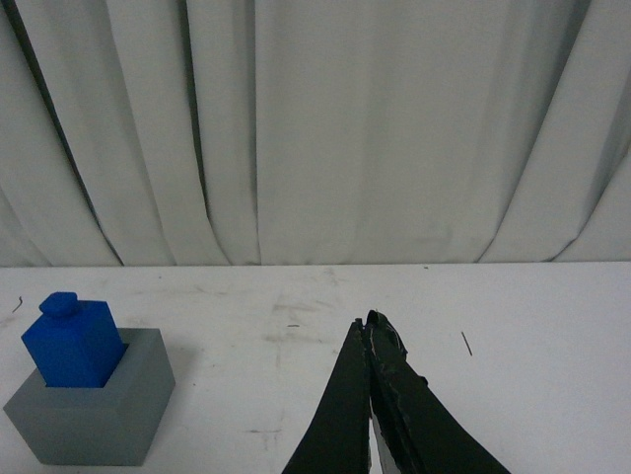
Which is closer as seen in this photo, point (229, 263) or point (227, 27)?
point (227, 27)

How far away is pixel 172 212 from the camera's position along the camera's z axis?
52.9cm

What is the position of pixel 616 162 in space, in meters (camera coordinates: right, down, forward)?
(0.382, -0.101, 0.494)

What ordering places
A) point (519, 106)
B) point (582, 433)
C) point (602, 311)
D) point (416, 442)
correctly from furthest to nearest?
point (602, 311), point (519, 106), point (582, 433), point (416, 442)

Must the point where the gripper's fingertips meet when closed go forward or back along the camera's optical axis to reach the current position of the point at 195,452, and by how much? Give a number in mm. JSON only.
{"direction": "forward", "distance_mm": 251}

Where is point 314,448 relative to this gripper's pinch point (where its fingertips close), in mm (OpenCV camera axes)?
(-8, 10, -38)

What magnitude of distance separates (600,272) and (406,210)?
12.54 inches

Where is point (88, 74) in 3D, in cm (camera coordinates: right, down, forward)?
(-25.1, -18.4, 42.9)

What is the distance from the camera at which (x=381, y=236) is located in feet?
1.86

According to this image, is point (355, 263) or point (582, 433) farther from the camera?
point (355, 263)

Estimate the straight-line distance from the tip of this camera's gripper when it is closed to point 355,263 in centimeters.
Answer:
50.5

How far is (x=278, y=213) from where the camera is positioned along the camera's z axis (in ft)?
1.77

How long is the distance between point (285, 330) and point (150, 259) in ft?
0.84

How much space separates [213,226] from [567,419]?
465mm

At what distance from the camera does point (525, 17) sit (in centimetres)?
40.1

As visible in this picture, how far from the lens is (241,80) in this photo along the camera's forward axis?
1.419 feet

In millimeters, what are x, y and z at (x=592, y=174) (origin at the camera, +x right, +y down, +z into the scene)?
(353, -86, 497)

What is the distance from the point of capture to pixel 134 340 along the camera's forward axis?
36.3 centimetres

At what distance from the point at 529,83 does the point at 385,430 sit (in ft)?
1.58

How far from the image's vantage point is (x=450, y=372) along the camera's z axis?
1.396ft

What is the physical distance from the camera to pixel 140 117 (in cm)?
44.6

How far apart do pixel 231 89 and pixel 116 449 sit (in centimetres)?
36.8

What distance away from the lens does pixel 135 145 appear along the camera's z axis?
1.585 ft

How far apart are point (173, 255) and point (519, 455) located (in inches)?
19.49

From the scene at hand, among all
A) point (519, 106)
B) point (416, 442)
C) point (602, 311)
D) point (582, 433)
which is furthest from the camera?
point (602, 311)

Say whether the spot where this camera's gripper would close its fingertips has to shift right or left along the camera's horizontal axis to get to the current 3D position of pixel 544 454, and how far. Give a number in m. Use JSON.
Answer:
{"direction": "right", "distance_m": 0.196}
